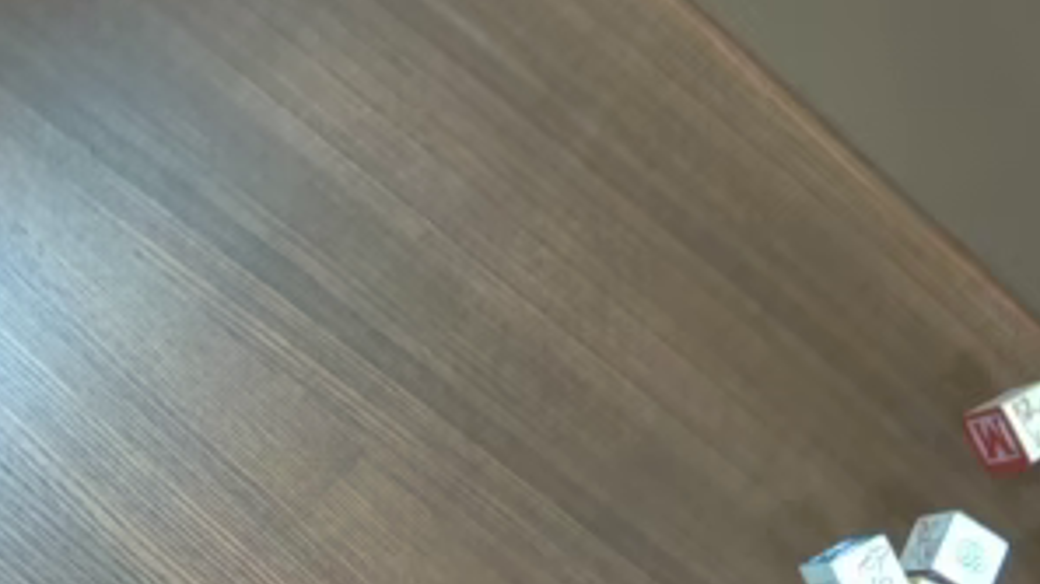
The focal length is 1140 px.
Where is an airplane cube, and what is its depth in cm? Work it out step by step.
Pixel: (957, 547)
Opposite edges: (910, 531), (1001, 569)
Size in pixels = √((1001 − 910)² + (569 − 531)²) = 99 px
Real size ≈ 4.2 cm
Depth = focal length × real size ÷ size in pixels = 1140 × 4.2 ÷ 99 = 48.4 cm
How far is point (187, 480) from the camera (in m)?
0.469
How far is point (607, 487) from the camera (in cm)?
50.6
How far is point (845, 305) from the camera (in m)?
0.552
